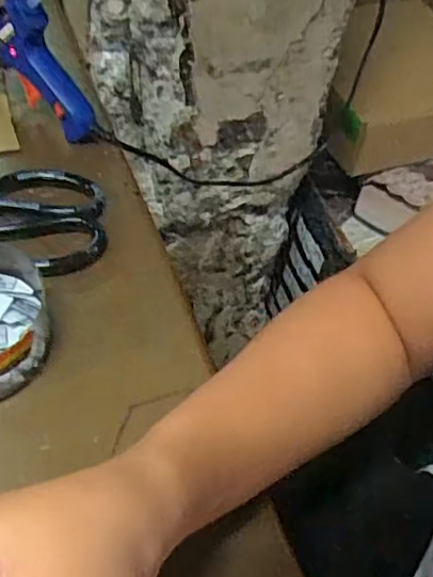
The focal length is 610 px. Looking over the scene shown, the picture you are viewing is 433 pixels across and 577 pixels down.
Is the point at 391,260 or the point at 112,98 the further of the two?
the point at 112,98

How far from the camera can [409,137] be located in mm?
744

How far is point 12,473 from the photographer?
0.290 meters

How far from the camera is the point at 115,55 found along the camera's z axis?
58.0cm

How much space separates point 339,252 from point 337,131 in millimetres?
141

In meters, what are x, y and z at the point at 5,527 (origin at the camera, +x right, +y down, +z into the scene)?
(-0.062, 0.071, 0.171)

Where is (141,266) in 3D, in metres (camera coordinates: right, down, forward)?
(-0.051, -0.015, 0.416)

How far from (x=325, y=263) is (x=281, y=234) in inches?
2.87

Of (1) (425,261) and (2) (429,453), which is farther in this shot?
(2) (429,453)

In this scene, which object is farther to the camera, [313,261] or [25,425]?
[313,261]

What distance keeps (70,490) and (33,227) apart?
0.265 meters

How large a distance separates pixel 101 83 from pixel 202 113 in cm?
11.1

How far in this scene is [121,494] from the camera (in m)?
0.191

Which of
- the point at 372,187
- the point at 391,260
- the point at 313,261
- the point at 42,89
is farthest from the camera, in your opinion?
the point at 372,187

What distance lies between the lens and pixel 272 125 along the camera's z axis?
59.7 centimetres

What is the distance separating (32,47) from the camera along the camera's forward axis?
47.3 centimetres

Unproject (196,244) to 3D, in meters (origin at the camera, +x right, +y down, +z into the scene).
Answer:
(-0.022, -0.046, 0.673)

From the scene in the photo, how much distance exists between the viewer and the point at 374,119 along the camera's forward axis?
27.62 inches

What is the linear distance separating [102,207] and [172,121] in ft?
0.546

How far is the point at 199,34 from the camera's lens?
1.679 feet

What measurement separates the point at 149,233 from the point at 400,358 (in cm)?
19.6

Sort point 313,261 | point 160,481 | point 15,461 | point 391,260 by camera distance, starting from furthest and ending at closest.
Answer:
point 313,261 → point 391,260 → point 15,461 → point 160,481

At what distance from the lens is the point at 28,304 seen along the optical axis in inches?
13.44
